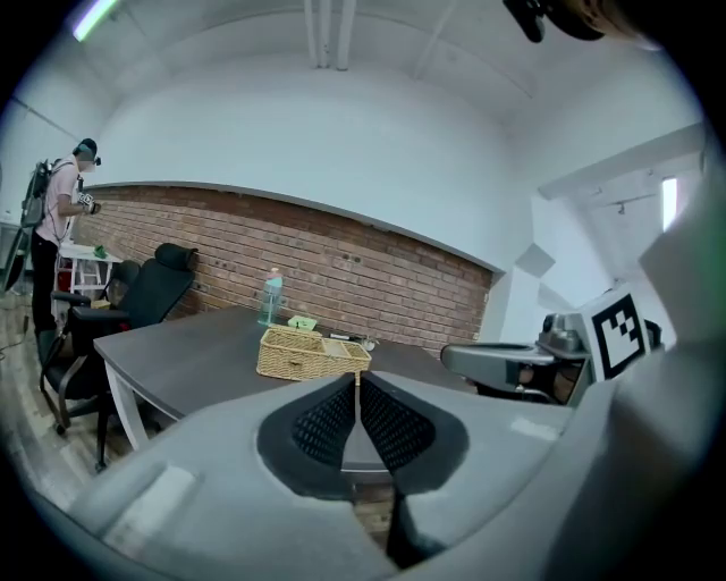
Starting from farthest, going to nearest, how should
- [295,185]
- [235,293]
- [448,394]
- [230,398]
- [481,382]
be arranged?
[235,293]
[295,185]
[230,398]
[481,382]
[448,394]

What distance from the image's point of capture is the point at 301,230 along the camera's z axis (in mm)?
985

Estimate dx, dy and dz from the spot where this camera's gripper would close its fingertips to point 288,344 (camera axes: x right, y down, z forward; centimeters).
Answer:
(-24.2, 12.9, 40.6)

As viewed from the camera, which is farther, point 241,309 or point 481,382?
point 241,309

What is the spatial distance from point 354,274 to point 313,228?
1.234 feet

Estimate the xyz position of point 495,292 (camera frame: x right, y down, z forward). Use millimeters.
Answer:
(1063, 32, 1152)

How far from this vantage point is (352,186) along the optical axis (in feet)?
2.900

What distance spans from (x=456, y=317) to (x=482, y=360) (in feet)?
3.943

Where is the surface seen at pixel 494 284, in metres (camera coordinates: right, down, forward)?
(1.074, -0.032, 1.177)

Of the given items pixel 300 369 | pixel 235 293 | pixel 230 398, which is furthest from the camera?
pixel 235 293

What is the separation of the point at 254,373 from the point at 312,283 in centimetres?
67.5

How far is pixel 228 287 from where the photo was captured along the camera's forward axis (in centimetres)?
92.3

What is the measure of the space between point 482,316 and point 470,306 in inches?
6.54

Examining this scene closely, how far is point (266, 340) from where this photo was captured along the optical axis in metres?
0.425

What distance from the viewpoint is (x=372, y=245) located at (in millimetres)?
1049

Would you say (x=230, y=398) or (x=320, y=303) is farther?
(x=320, y=303)

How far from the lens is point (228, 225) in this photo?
91.4cm

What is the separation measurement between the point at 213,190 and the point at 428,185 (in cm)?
146.0

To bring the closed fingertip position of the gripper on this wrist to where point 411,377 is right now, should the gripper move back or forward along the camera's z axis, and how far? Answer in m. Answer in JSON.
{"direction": "forward", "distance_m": 0.493}

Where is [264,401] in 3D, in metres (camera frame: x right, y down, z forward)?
(-0.045, 0.053, 0.065)

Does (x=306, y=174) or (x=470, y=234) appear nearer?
(x=306, y=174)

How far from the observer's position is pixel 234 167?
30.57 inches

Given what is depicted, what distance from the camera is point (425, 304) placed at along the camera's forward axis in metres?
1.110

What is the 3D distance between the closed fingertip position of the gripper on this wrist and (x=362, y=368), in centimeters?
41.1

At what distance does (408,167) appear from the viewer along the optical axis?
3.034ft

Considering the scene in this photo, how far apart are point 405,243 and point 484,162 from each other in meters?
1.010

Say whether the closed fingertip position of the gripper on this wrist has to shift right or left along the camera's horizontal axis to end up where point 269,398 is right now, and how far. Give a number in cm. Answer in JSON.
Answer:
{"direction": "left", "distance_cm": 5.1}
